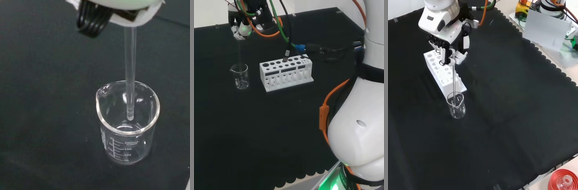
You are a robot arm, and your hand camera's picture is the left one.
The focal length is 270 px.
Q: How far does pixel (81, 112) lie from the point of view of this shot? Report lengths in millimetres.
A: Estimated at 398 millimetres.
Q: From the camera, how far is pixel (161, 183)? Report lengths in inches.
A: That's 12.9 inches.
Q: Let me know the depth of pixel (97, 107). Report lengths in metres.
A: 0.283 metres from the camera.
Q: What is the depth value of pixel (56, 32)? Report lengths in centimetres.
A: About 50.2 centimetres from the camera.
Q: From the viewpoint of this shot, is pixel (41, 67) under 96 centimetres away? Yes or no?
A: yes
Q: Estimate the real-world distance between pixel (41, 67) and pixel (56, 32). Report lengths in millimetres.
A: Looks like 85 millimetres.
